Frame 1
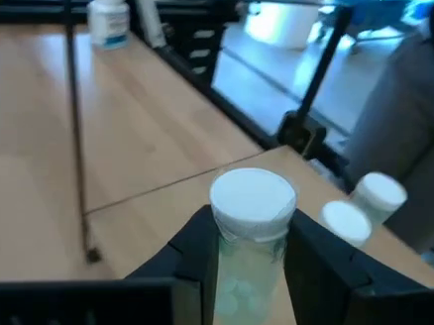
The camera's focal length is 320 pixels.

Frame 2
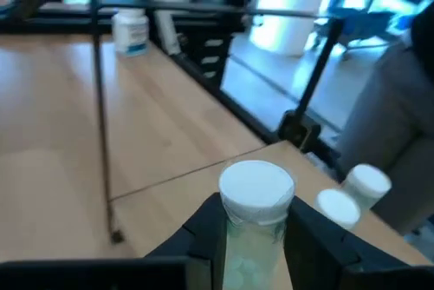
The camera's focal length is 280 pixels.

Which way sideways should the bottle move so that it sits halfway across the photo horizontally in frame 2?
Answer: right
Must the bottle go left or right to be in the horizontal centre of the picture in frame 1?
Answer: right
